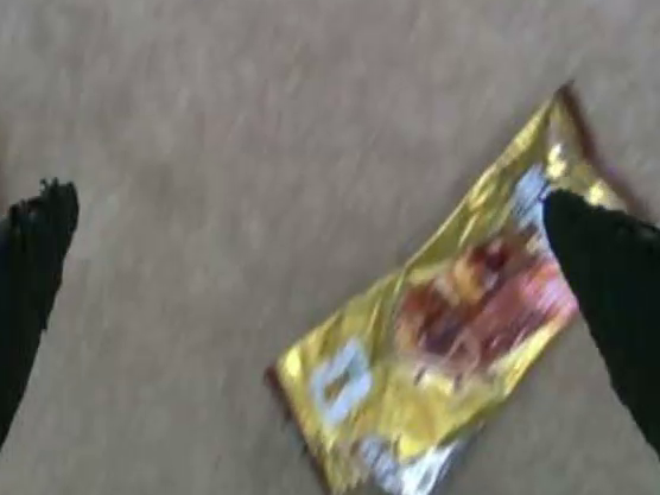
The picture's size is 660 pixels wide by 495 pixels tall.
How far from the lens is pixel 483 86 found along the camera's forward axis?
350 millimetres

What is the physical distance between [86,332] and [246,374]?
8.5 centimetres

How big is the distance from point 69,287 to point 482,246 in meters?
0.218

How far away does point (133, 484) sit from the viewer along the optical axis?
276 mm

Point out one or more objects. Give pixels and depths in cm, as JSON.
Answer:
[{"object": "gold snack wrapper", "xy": [438, 335], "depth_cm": 30.0}]

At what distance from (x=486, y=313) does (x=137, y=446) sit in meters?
0.183

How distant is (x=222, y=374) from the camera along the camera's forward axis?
0.964 feet

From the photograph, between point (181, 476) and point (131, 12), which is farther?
point (131, 12)

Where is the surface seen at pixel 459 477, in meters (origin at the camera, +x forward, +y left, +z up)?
(0.292, -0.061, -0.083)

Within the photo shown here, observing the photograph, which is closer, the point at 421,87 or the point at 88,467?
the point at 88,467

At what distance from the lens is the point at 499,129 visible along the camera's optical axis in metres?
0.343

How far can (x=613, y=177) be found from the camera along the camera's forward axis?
13.15 inches

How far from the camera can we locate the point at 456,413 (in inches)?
11.39

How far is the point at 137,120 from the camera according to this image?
1.067 ft

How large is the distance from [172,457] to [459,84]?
0.735 ft

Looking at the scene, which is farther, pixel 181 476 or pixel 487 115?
pixel 487 115

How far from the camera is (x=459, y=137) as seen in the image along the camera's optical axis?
13.36 inches

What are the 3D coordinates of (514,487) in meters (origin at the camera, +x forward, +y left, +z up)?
(0.292, -0.087, -0.085)
